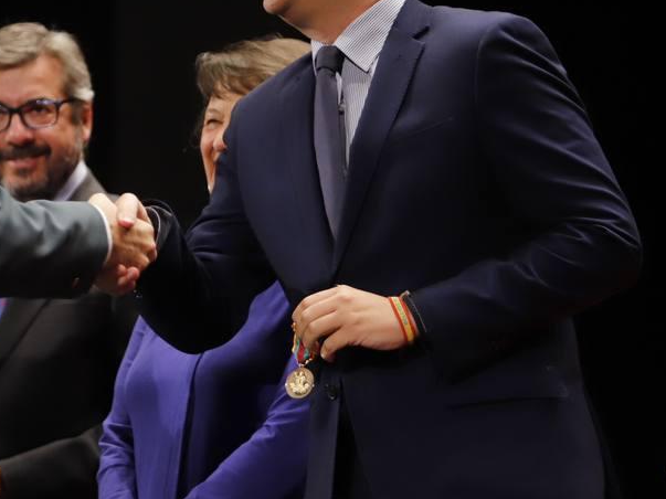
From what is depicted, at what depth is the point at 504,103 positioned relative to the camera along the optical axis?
4922mm

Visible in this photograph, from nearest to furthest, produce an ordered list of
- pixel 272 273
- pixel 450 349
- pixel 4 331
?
pixel 450 349 < pixel 272 273 < pixel 4 331

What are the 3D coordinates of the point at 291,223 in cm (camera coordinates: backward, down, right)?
(-521, -4, -6)

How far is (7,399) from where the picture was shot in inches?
288

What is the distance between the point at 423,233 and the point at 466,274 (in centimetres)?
16

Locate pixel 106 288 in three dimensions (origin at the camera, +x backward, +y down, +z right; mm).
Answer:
(-5281, 57, -328)

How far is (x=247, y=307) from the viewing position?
5849 mm

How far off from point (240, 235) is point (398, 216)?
0.80 meters

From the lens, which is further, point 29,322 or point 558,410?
point 29,322

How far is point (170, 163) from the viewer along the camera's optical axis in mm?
10006

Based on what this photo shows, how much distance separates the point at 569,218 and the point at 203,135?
2.16 metres

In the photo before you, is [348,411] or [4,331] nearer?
[348,411]

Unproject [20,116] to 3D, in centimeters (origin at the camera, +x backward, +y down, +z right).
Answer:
(-785, -29, -67)

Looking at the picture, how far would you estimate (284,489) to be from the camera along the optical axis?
596cm

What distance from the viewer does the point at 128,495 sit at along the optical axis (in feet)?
21.1

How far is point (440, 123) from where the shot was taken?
494cm

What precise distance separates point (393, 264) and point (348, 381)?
0.18 meters

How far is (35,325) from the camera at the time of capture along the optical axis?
7.39 meters

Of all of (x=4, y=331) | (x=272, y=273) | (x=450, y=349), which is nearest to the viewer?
(x=450, y=349)

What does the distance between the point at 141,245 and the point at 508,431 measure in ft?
2.44

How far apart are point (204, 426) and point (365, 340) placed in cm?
157

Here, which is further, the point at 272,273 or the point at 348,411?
the point at 272,273

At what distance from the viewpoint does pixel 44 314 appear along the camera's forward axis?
741cm
